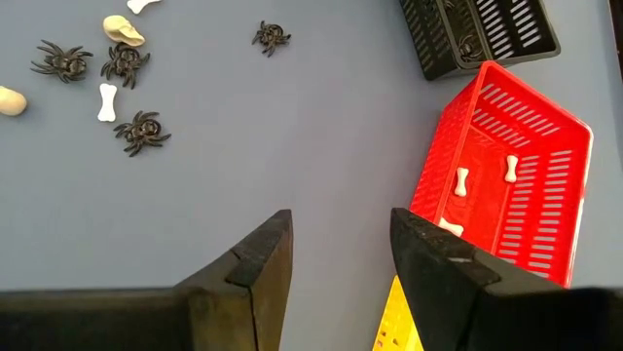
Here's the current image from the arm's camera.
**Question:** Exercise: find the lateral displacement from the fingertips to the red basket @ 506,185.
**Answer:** right: 16.7 cm

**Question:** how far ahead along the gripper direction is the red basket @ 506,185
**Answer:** ~16.9 cm

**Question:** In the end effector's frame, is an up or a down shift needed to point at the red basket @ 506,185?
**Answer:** down

